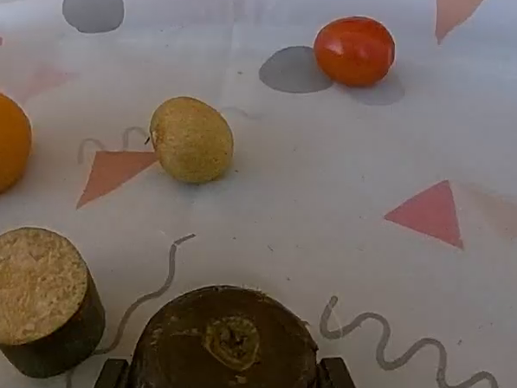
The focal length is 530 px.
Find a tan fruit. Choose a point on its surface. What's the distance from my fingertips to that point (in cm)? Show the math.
Where the fingertips would meet: pixel (227, 375), depth ≈ 12.9 cm
Tan fruit: pixel (192, 140), depth ≈ 15.8 cm
Ahead = object depth - fingertip depth = 15.8 - 12.9 = 2.9 cm
Right of the fingertips ≈ -1.0 cm
Down from the fingertips ≈ -6.3 cm
Straight-line distance = √(ahead² + right² + down²) = √(2.9² + (-1.0)² + (-6.3)²) = 7.0 cm
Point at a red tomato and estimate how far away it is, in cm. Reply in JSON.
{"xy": [356, 50], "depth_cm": 18.6}
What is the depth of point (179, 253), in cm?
15.2
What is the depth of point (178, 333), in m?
0.110
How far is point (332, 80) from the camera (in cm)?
19.9
